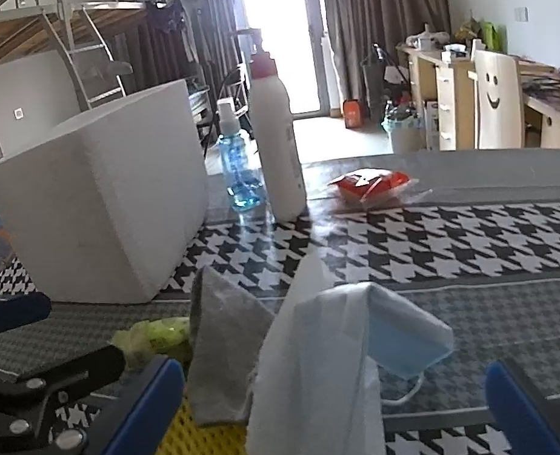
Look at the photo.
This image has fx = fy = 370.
1. Judging from the image, how far is the white foam box at column 102, row 205 from the crumpled green packet at column 154, row 335, in metres? Number only.
0.110
2. does the camera sit more than 0.2 metres from the pale blue face mask at column 326, row 375
Answer yes or no.
No.
3. camera-to-white foam box at column 102, row 205 minus camera-to-grey sock at column 220, row 332, in metres? Number only.
0.067
4. Which is at a greater distance from the camera, the surface at column 381, row 137 or the crumpled green packet at column 154, row 335?
surface at column 381, row 137
5. Is the surface at column 271, row 103 or the surface at column 138, row 34 the nearer one?
surface at column 271, row 103
6. Between the pale blue face mask at column 326, row 375 and the grey sock at column 220, row 332, how far is it, in metres? Number only.
0.083
7. i need the depth for the surface at column 319, row 302
In metres, please. Number only.
0.148
8. By how much does the camera's distance to the surface at column 122, row 89 exceed its distance to the surface at column 398, row 325, in metres? Number only.
1.839
